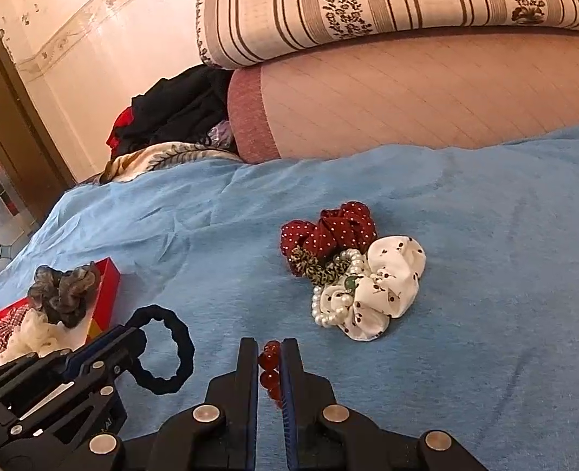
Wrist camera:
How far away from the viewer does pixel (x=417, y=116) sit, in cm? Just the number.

46.0

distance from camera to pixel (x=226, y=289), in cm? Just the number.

31.4

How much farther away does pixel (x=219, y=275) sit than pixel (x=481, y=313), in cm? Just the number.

12.5

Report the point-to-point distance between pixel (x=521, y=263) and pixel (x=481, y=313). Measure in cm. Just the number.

6.8

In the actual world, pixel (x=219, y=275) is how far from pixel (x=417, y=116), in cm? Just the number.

37.1

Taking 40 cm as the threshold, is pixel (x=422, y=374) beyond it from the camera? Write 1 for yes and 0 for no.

0

